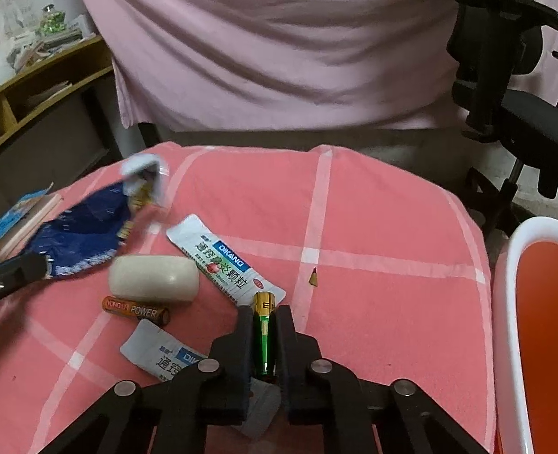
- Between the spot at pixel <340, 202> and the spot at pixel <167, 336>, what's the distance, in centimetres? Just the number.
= 12.6
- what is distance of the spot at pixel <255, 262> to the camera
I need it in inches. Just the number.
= 5.8
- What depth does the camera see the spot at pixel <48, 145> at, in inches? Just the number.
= 31.8
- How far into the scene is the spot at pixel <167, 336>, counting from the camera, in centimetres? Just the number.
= 11.4
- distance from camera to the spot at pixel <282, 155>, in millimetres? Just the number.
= 207
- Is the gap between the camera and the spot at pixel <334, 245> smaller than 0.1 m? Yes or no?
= No.
